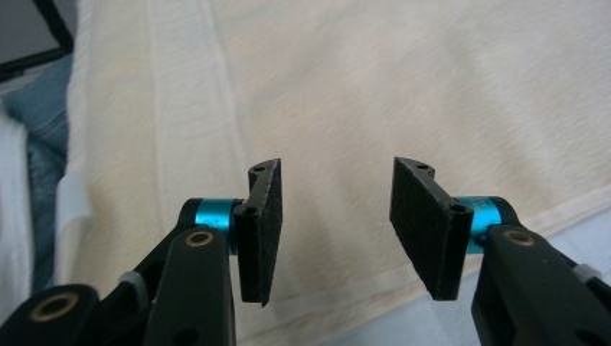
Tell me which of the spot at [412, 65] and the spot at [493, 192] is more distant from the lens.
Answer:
the spot at [412, 65]
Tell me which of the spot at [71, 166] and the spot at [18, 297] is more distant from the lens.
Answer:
the spot at [18, 297]
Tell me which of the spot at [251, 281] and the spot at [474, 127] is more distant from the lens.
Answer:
the spot at [474, 127]
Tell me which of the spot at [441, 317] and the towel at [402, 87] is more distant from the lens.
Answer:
the towel at [402, 87]
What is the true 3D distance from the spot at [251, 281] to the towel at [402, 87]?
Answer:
about 0.141 m
